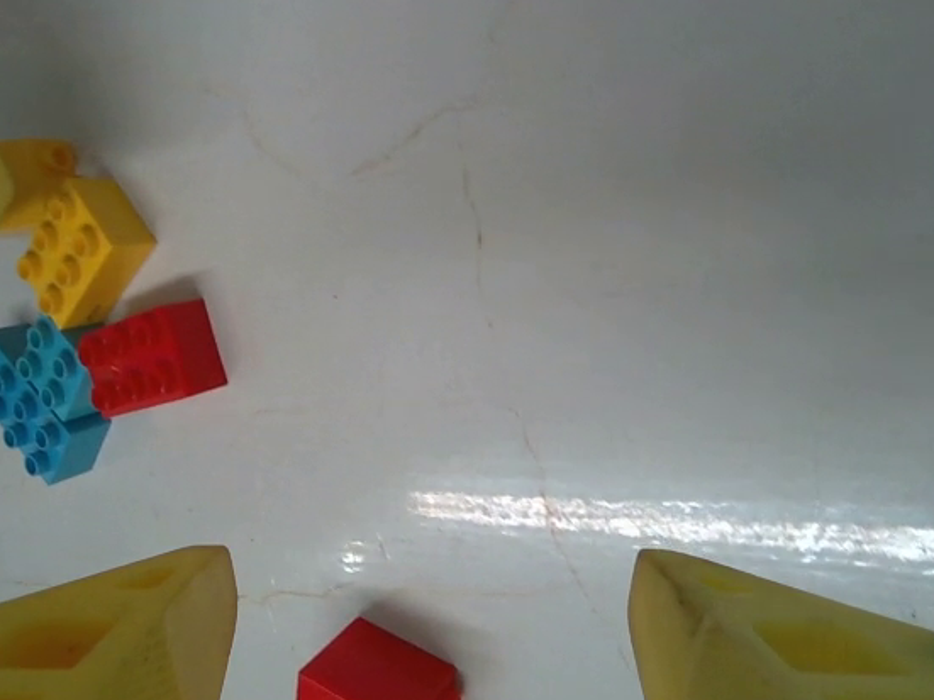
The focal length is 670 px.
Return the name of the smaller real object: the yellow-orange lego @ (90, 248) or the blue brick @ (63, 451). blue brick
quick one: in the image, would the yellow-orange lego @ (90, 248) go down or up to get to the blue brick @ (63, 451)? down
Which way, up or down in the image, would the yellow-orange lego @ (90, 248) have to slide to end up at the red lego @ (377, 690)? down
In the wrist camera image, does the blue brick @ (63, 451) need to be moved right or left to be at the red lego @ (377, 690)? right
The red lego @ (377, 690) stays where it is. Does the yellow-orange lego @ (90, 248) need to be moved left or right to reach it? right
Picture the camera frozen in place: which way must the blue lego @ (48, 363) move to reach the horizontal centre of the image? right
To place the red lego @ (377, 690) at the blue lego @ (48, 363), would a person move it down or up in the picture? up
